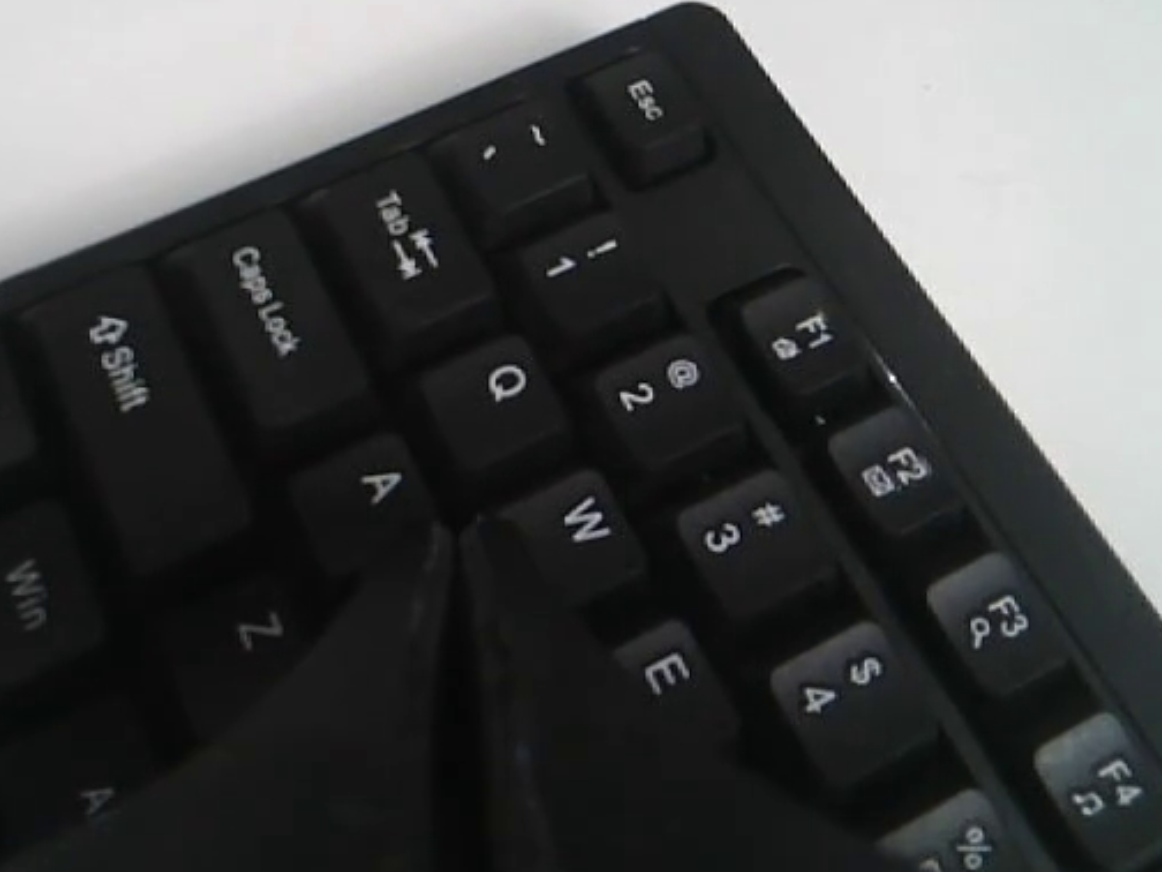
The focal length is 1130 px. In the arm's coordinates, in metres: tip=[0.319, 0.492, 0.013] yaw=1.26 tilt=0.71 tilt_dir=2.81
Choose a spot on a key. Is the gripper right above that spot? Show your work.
Key: pixel (146, 439)
Spot straight below the gripper: (451, 667)
Offset right in the image: about -0.035 m
Offset up in the image: about 0.025 m
Image right, in the arm's axes = (cos(yaw), sin(yaw)) = (cos(1.26), sin(1.26)) = (0.306, 0.952)
Image up, in the arm's axes = (-sin(yaw), cos(yaw)) = (-0.952, 0.306)
Move = offset right * image right + offset up * image up = -0.035 * (0.306, 0.952) + 0.025 * (-0.952, 0.306) = (-0.035, -0.026) m
Goal = tip + move = (0.319, 0.492) + (-0.035, -0.026) = (0.284, 0.466) m
Distance to move = sqrt((-0.035)^2 + (-0.026)^2) = 0.044 m
Lined up (within 0.02 m)? 0.044 >= 0.02, so no
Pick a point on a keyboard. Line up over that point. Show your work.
Keyboard: pixel (586, 305)
Spot straight below the gripper: (451, 667)
Offset right in the image: about 0.017 m
Offset up in the image: about 0.043 m
Image right, in the arm's axes = (cos(yaw), sin(yaw)) = (cos(1.26), sin(1.26)) = (0.306, 0.952)
Image up, in the arm's axes = (-sin(yaw), cos(yaw)) = (-0.952, 0.306)
Move = offset right * image right + offset up * image up = 0.017 * (0.306, 0.952) + 0.043 * (-0.952, 0.306) = (-0.036, 0.029) m
Goal = tip + move = (0.319, 0.492) + (-0.036, 0.029) = (0.283, 0.521) m
Distance to move = sqrt((-0.036)^2 + 0.029^2) = 0.046 m
Lined up to begin with (within 0.02 m)? 0.046 >= 0.02, so no
